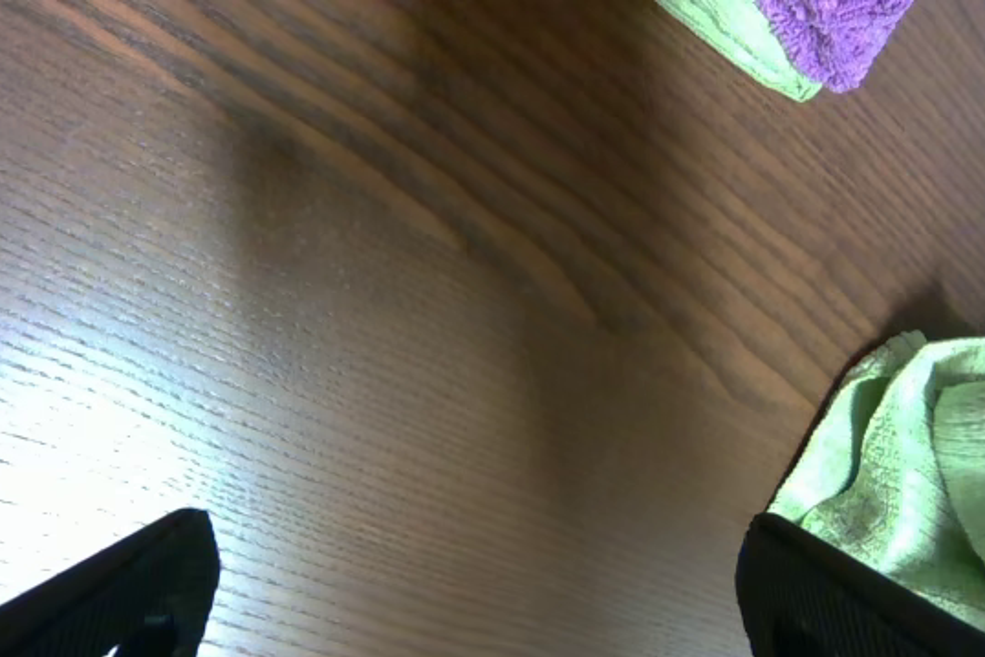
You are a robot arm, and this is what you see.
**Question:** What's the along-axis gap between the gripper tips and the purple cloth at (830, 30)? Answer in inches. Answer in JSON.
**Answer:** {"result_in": 5.5}

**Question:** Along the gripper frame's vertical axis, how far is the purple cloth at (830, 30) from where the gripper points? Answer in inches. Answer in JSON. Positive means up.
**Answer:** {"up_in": 3.0}

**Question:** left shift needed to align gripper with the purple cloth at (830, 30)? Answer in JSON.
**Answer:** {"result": false}

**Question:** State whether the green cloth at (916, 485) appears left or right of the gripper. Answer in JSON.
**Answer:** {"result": "right"}

